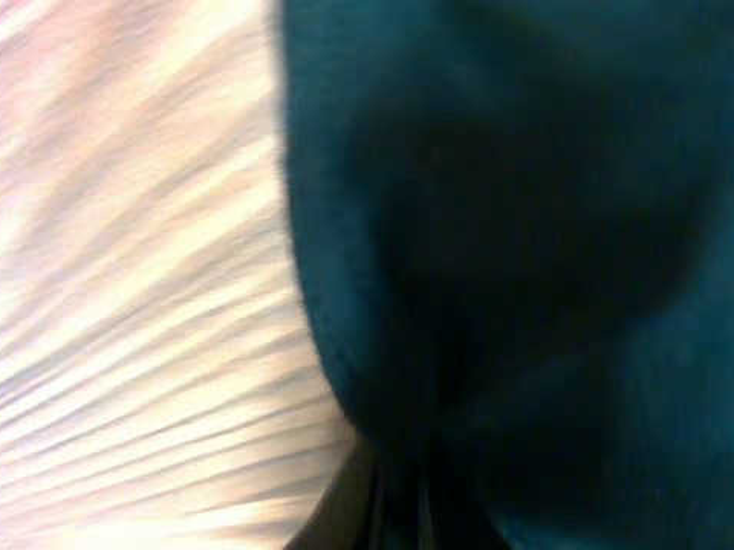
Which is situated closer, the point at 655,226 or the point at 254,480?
the point at 655,226

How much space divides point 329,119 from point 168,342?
0.217ft

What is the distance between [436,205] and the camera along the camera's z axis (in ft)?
0.298

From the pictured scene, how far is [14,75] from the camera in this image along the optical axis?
0.396ft

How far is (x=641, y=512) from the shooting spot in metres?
0.088

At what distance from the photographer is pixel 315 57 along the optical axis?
0.092 meters

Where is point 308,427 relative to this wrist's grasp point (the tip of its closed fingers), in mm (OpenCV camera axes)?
(-20, 0, 18)

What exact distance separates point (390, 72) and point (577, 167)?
3.6 cm

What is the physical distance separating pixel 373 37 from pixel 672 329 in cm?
7.3

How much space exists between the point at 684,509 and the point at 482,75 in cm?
8.5

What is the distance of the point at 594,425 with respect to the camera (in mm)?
89

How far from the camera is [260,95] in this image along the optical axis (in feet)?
0.330

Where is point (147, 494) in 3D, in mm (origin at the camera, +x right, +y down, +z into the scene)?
(-57, 58, 135)

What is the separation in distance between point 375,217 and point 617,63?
1.90 inches

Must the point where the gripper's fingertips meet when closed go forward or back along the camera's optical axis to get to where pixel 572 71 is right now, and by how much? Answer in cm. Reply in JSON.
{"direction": "back", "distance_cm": 1.7}

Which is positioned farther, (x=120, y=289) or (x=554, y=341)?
(x=120, y=289)

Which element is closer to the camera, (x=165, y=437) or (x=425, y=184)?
(x=425, y=184)

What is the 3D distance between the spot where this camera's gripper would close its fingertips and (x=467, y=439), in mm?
13

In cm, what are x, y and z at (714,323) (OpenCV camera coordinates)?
(6.0, 0.8, 8.0)

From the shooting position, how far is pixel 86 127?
117 mm

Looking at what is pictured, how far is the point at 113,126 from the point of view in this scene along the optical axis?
114 mm

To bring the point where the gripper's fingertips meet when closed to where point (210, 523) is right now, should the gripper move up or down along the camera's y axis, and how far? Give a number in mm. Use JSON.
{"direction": "down", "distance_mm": 29}

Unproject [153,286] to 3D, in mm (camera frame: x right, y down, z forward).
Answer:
(-49, 3, 120)

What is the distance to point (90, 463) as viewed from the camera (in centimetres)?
13.9
